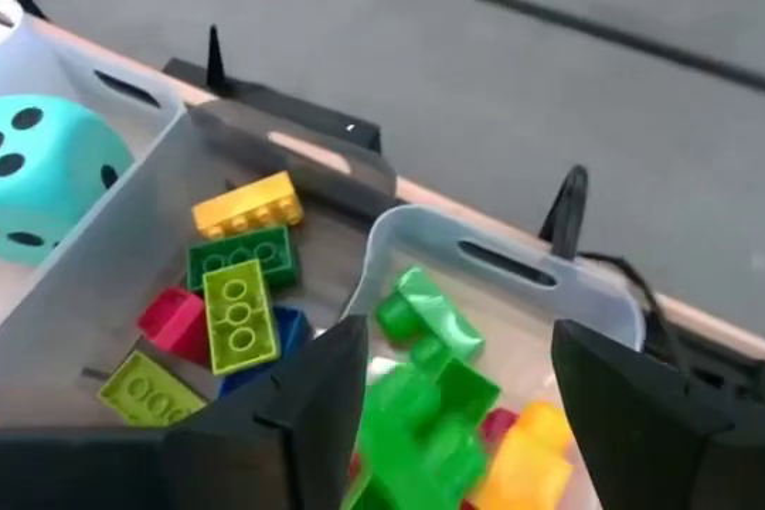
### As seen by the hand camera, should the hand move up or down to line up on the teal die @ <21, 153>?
Up.

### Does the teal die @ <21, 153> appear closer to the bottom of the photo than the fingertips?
No.

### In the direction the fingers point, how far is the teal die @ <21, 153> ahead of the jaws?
Approx. 6.2 inches.

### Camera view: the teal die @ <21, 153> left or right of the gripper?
Left.

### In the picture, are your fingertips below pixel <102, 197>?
Yes.

